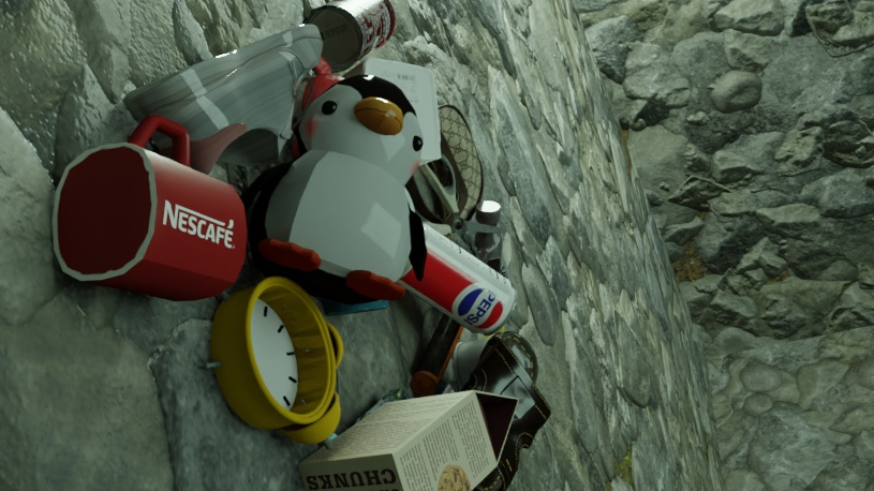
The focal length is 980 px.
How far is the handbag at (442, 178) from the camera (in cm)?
123.0
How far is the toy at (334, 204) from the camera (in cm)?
81.7
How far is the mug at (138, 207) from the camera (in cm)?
62.8
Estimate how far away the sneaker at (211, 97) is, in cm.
77.1
